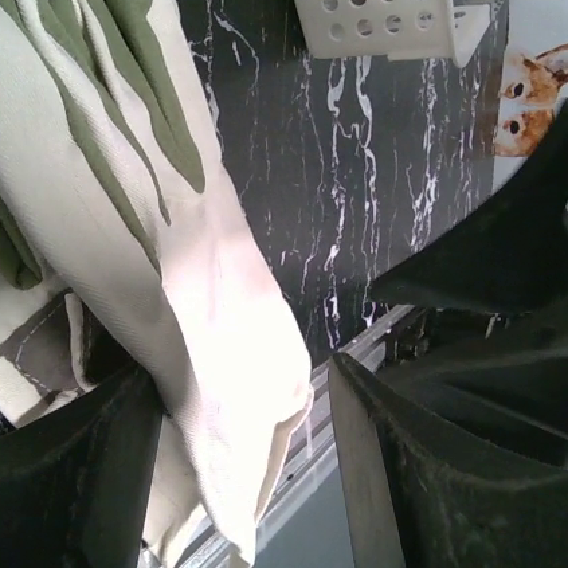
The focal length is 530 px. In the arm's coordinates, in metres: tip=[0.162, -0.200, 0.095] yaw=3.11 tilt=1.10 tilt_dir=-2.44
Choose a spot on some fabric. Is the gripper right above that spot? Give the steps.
Fabric: at (90, 136)
Going straight down, the gripper lands at: (63, 316)
Error right in the picture ≈ -0.019 m, ignoring height (the point only appears right of the landing spot because of the viewpoint)
Error up in the picture ≈ 0.061 m
Picture right, in the arm's axes = (cos(yaw), sin(yaw)) = (cos(3.11), sin(3.11)) = (-1.000, 0.032)
Picture up, in the arm's axes = (-sin(yaw), cos(yaw)) = (-0.032, -1.000)
Move = error right · picture right + error up · picture up = -0.019 · (-1.000, 0.032) + 0.061 · (-0.032, -1.000) = (0.017, -0.062) m
Target = tip + move = (0.162, -0.200) + (0.017, -0.062) = (0.179, -0.262) m
Distance to move = √(0.017² + (-0.062)²) = 0.064 m
Lined up (within 0.02 m)? 0.064 ≥ 0.02, so no
